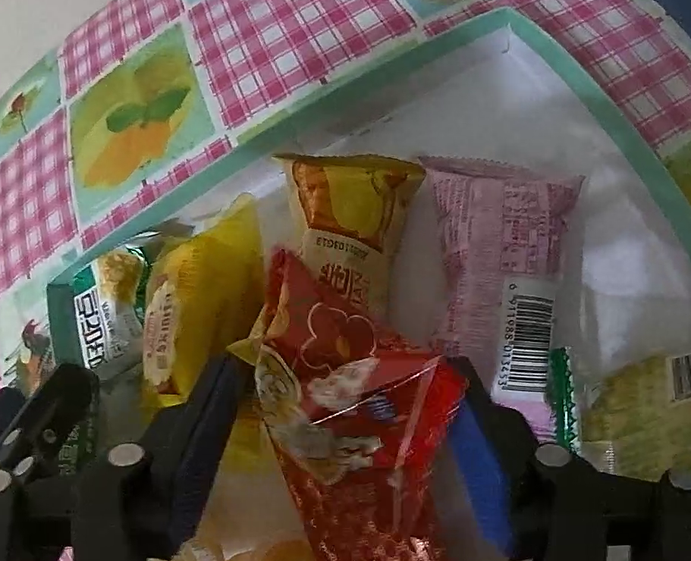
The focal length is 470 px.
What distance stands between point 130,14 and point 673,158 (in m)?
0.39

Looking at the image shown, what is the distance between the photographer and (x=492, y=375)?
14.6 cm

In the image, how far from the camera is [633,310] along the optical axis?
16.5cm

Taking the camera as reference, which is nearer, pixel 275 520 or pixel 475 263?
pixel 475 263

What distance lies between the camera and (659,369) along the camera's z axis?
13.6 centimetres

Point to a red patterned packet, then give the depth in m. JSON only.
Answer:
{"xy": [364, 436], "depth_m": 0.124}

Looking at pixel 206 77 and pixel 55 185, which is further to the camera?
pixel 55 185

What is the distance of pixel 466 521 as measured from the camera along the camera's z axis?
0.17m

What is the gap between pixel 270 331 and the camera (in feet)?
0.47

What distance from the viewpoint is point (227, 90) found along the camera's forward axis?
0.839 ft

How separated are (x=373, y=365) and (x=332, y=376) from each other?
1.4 cm

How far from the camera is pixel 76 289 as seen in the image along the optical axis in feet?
0.74

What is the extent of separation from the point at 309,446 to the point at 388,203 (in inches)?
3.86

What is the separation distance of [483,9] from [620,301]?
17.0 cm

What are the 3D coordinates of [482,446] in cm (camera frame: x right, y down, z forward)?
(2.6, 3.2, 8.3)

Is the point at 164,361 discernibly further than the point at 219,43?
No

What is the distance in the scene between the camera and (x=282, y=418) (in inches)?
5.24

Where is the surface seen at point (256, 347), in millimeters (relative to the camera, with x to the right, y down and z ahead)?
(-28, 21, 143)

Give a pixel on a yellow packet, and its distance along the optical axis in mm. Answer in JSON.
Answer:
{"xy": [193, 306], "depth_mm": 174}
